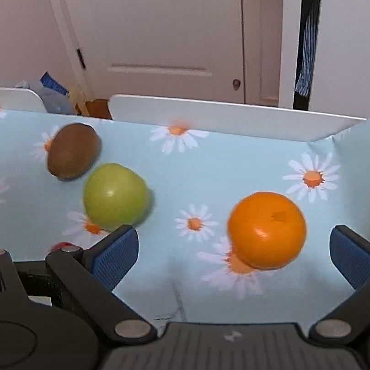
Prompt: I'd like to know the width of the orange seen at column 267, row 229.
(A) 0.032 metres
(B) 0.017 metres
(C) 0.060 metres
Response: C

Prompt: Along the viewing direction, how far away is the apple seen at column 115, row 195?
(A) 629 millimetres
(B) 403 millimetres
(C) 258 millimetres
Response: C

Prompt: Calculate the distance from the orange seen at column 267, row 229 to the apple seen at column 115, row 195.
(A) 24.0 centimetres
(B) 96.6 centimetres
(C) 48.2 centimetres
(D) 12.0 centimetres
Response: D

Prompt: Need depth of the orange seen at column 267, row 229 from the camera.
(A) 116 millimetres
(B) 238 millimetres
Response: B

